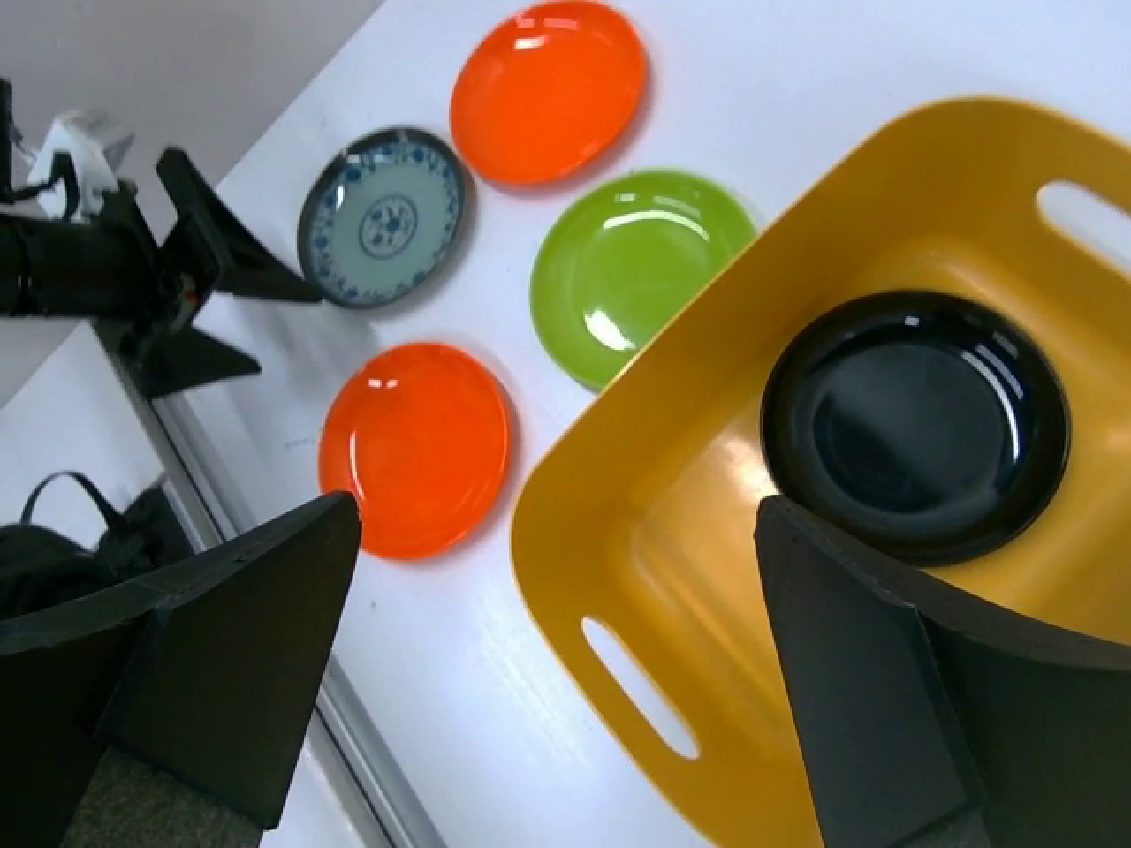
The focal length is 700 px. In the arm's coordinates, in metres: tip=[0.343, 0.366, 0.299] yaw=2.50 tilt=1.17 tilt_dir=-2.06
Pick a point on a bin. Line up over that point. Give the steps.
Bin: pixel (707, 585)
Going straight down, the gripper lands at: (735, 573)
Error right in the image ~ -0.016 m
Error up in the image ~ -0.007 m
Image right, in the arm's axes = (cos(yaw), sin(yaw)) = (cos(2.50), sin(2.50)) = (-0.801, 0.598)
Image up, in the arm's axes = (-sin(yaw), cos(yaw)) = (-0.598, -0.801)
Move = error right * image right + error up * image up = -0.016 * (-0.801, 0.598) + (-0.007) * (-0.598, -0.801) = (0.017, -0.004) m
Goal = tip + move = (0.343, 0.366) + (0.017, -0.004) = (0.360, 0.362) m
Distance to move = sqrt(0.017**2 + (-0.004)**2) = 0.017 m
Lined up to begin with (within 0.02 m)? 0.017 < 0.02, so yes
